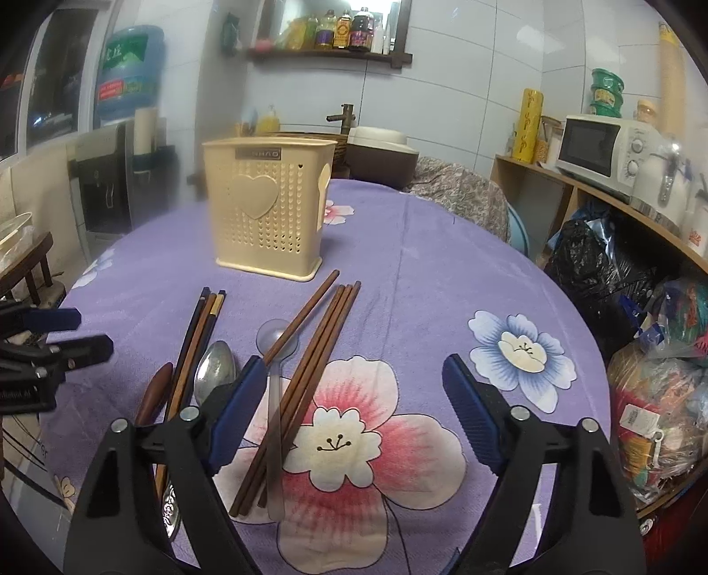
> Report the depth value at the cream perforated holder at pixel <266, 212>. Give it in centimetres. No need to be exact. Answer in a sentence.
Along the camera's viewing axis, the cream perforated holder at pixel <266, 212> is 27 centimetres out.
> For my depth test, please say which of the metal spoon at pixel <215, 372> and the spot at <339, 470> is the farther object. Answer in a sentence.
Of the pair the metal spoon at pixel <215, 372> and the spot at <339, 470>, the one farther out is the metal spoon at pixel <215, 372>.
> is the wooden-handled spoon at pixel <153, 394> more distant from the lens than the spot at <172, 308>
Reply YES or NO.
NO
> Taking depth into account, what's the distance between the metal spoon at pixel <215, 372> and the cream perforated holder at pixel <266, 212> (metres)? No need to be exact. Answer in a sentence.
Measured in 3D, the distance from the metal spoon at pixel <215, 372> to the cream perforated holder at pixel <266, 212> is 0.17 metres.
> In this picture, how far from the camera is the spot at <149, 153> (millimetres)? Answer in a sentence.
Seen from the camera, the spot at <149, 153> lies at a depth of 637 millimetres.
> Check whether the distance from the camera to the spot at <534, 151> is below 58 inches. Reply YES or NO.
YES
